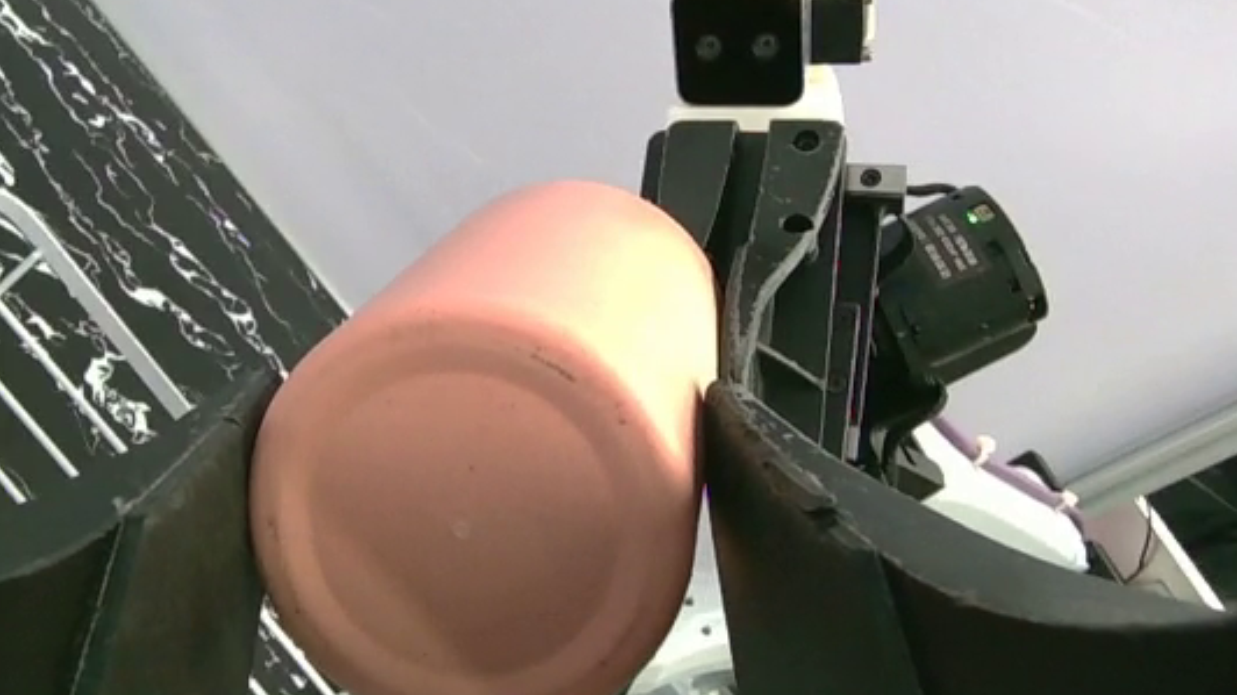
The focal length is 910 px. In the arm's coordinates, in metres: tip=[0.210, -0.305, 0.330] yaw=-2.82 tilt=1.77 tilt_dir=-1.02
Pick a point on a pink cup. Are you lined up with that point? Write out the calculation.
Pink cup: at (473, 510)
Spot straight below the gripper: (498, 405)
Offset right in the image ≈ -0.009 m
Offset up in the image ≈ -0.033 m
Image right, in the arm's axes = (cos(yaw), sin(yaw)) = (cos(-2.82), sin(-2.82)) = (-0.949, -0.316)
Image up, in the arm's axes = (-sin(yaw), cos(yaw)) = (0.316, -0.949)
Move = offset right * image right + offset up * image up = -0.009 * (-0.949, -0.316) + (-0.033) * (0.316, -0.949) = (-0.002, 0.034) m
Target = tip + move = (0.210, -0.305) + (-0.002, 0.034) = (0.208, -0.271) m
Length of the move = sqrt((-0.002)^2 + 0.034^2) = 0.034 m
Lined up (within 0.02 m)? 0.034 >= 0.02, so no
